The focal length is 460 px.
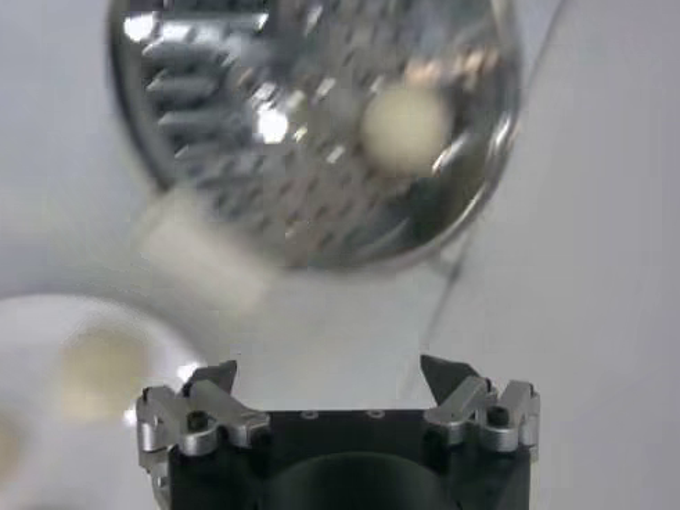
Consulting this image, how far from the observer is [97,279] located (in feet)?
1.359

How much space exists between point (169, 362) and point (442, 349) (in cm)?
33.5

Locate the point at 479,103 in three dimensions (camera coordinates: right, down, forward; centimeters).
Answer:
(11.5, -12.6, 38.8)

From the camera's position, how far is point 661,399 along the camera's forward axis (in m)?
0.412

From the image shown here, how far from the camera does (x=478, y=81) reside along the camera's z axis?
391mm

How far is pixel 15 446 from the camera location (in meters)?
0.379

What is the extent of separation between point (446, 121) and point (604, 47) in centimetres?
41.1

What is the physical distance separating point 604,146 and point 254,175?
0.436 metres

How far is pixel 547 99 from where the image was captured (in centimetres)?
66.2

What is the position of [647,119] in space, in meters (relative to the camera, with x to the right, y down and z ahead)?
(0.339, -0.149, 0.526)

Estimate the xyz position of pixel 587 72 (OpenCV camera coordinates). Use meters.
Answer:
(0.328, -0.241, 0.627)

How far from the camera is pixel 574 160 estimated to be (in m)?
0.578

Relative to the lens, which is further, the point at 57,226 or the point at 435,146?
the point at 57,226

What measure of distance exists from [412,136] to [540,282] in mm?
277

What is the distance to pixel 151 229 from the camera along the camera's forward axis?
26.0cm

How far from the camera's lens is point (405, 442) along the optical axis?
0.151 m

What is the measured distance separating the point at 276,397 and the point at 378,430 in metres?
0.373

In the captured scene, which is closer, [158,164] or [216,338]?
[158,164]

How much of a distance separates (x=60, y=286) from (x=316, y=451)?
35.7 cm

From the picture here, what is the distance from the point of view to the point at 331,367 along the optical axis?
537 millimetres

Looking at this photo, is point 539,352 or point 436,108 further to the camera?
point 539,352

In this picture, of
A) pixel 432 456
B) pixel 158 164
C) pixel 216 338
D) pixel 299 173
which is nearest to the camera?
pixel 432 456

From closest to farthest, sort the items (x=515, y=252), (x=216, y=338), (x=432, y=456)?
1. (x=432, y=456)
2. (x=216, y=338)
3. (x=515, y=252)
